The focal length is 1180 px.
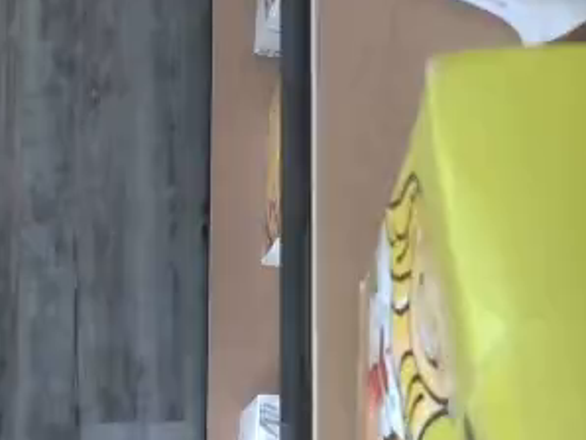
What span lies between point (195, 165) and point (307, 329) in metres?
0.757

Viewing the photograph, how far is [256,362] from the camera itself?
3.068ft

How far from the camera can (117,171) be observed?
1.028 m

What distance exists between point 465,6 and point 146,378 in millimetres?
730

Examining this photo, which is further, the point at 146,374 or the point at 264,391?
the point at 146,374

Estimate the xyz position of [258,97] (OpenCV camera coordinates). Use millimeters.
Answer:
(-28, -102, 986)

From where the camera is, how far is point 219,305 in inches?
37.11

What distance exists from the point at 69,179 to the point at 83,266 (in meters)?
0.077

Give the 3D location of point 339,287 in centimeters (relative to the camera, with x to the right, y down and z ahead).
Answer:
(1.1, 1.6, 28.5)

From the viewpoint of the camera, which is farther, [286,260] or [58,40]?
[58,40]

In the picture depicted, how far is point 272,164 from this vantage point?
917mm

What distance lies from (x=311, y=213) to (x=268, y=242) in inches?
24.93

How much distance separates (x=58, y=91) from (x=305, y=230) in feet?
2.550

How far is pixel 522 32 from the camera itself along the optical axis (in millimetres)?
302

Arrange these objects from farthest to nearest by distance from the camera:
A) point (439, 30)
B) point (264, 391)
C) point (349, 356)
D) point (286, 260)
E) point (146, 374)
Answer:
point (146, 374)
point (264, 391)
point (286, 260)
point (439, 30)
point (349, 356)

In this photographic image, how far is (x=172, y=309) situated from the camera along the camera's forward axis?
3.301 feet

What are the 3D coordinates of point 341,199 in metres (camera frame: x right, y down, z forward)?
(0.012, -0.005, 0.290)

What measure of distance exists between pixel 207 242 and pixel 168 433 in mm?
165

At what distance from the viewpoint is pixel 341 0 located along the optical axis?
302 mm

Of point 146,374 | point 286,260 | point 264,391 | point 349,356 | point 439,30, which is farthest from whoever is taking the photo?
point 146,374

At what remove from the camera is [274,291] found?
945mm

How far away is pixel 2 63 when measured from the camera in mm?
1040
